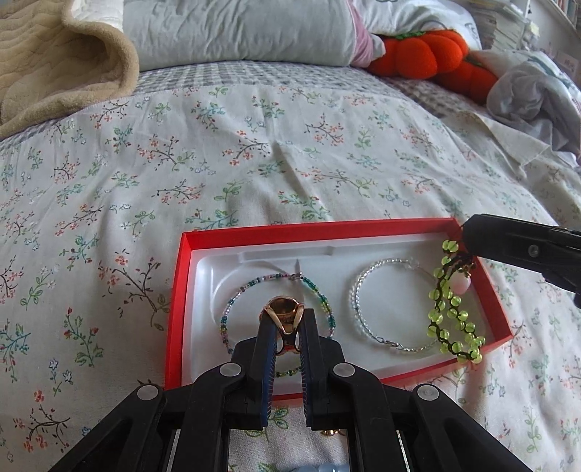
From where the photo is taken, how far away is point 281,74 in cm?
45.6

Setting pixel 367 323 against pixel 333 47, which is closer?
pixel 367 323

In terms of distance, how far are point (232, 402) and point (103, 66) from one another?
596mm

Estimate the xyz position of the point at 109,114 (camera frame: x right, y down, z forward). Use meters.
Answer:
(-0.262, -0.188, 0.285)

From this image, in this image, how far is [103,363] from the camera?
13.2 centimetres

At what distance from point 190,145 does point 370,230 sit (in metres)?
0.262

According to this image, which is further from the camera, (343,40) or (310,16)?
(343,40)

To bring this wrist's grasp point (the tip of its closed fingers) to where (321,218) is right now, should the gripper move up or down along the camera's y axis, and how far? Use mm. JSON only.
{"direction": "up", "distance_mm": 57}

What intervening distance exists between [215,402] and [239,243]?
10.2 centimetres

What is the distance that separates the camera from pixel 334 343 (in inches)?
3.76

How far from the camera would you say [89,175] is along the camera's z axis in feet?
0.908

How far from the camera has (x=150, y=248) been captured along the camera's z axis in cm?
19.8

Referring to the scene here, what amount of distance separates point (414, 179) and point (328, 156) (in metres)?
0.110

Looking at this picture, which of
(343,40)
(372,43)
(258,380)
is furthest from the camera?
(372,43)

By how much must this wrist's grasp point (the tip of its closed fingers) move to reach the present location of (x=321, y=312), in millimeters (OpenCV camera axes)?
(17, 2, 11)

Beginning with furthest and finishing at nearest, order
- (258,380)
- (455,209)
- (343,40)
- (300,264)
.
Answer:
(343,40)
(455,209)
(300,264)
(258,380)

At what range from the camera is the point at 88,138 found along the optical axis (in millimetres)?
282

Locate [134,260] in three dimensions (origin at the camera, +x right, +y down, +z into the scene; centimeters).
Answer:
(-12.5, 1.3, 18.7)

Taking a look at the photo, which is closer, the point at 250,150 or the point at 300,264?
the point at 300,264

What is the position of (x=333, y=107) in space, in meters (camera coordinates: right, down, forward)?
(0.063, -0.203, 0.355)

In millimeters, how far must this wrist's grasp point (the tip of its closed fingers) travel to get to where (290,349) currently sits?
20

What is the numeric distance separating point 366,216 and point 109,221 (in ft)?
0.783

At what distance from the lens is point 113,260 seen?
0.593 feet

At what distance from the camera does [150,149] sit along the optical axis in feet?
0.992

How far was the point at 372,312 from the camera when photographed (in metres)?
0.141

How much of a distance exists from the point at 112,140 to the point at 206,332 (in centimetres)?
32.6

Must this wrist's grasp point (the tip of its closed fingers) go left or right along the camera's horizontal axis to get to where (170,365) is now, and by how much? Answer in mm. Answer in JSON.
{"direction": "left", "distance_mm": 52}
